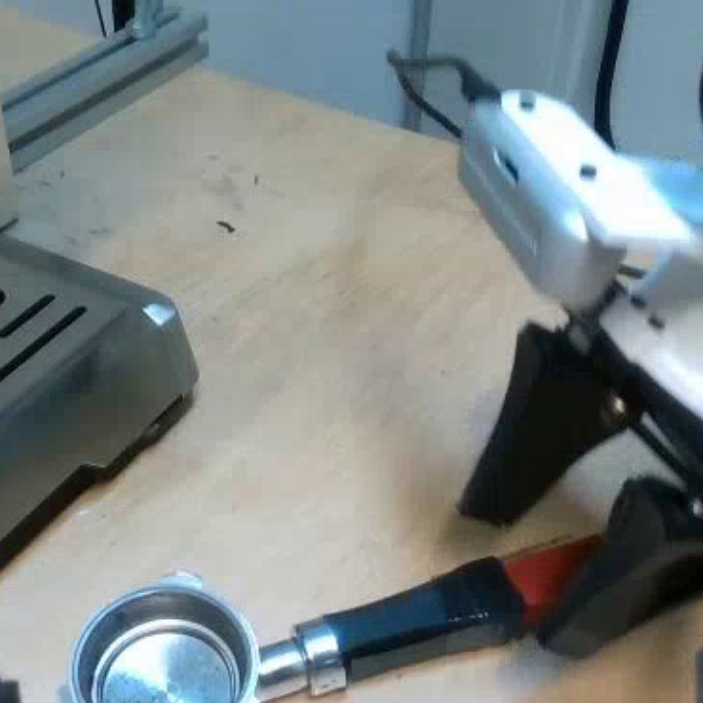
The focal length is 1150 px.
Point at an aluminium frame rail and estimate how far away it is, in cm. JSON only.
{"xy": [95, 75], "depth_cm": 71.2}
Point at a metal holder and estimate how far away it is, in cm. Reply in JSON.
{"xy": [164, 683], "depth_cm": 38.7}
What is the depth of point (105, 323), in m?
0.47
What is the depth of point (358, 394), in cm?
53.6
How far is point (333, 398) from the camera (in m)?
0.53
